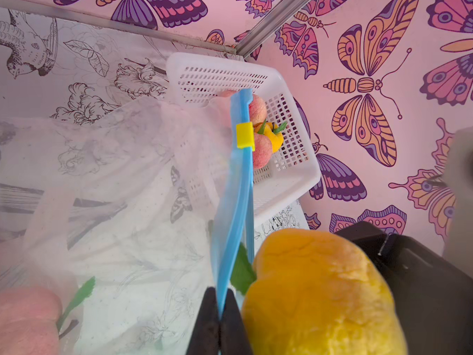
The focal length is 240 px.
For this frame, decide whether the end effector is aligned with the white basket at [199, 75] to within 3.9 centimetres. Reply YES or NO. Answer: NO
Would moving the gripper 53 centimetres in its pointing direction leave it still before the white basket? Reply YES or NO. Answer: NO
